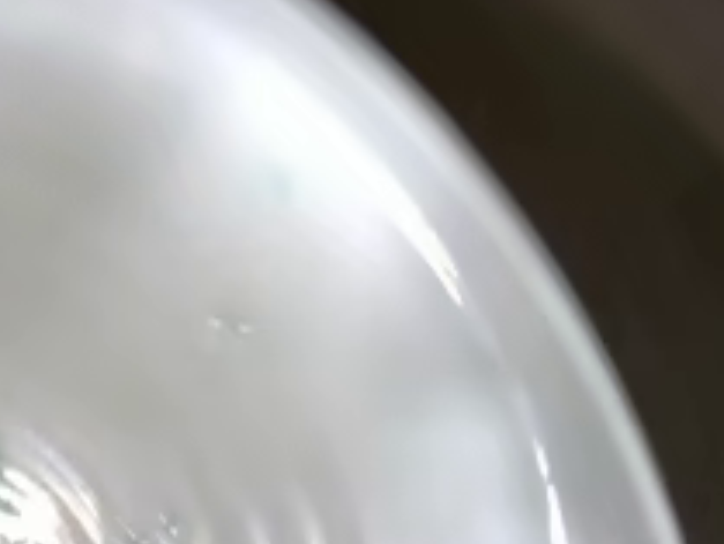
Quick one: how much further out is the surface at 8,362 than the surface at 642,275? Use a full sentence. From the camera, the surface at 8,362 is more distant than the surface at 642,275 by 2.4 cm.
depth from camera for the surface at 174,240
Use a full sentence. The scene depth at the surface at 174,240 is 12.1 cm.
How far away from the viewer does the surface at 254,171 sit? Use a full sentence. The surface at 254,171 sits 11.5 cm from the camera.
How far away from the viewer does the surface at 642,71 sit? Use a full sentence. From the viewpoint of this photo, the surface at 642,71 is 10.6 cm away.
